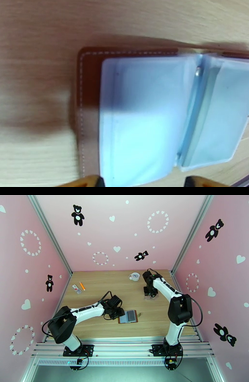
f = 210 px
What offset, measured in the gripper's frame, separates the fingertips from the card holder at x=158, y=117? No need to be exact.
1 cm right, 1 cm up, 4 cm forward
